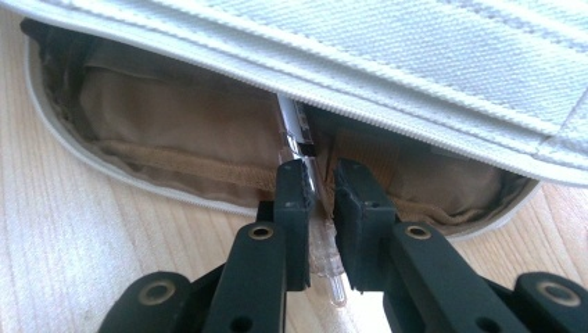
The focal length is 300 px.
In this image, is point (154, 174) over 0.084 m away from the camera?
yep
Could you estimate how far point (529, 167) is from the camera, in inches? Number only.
2.8
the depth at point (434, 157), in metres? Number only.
0.134
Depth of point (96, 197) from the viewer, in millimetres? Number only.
124
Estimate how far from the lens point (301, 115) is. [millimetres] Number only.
115
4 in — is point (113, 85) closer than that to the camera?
nope
